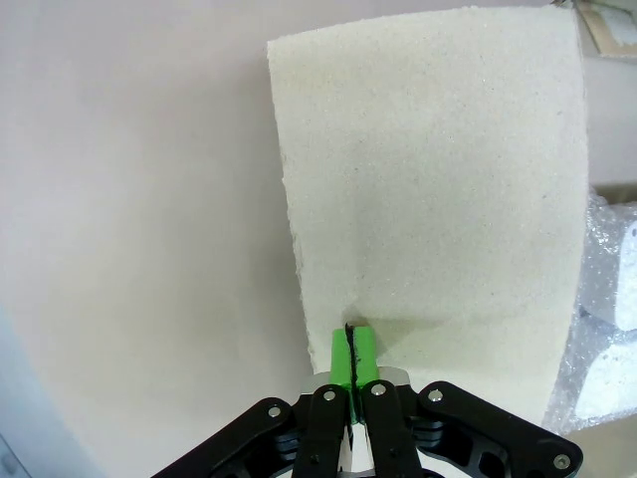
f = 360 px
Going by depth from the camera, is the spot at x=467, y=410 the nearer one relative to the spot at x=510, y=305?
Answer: yes
